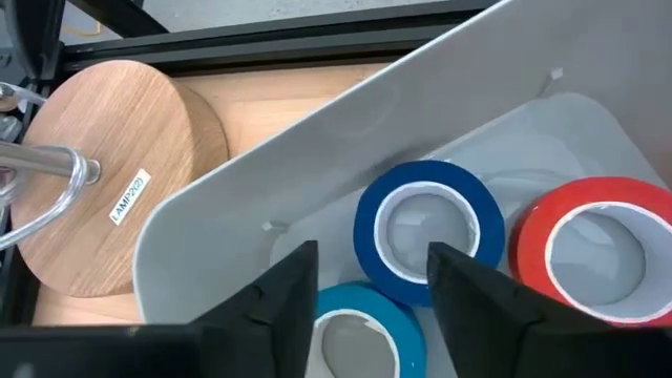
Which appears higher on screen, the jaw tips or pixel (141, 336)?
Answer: the jaw tips
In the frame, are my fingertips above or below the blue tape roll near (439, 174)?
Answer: below
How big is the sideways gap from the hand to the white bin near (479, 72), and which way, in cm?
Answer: right: 3.6
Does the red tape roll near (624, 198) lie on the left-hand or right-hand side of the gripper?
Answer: right
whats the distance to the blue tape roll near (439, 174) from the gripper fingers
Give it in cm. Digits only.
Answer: 4.7
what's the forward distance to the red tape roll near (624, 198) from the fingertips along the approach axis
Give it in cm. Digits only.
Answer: 0.9
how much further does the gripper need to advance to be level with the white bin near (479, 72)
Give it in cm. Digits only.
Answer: 2.2
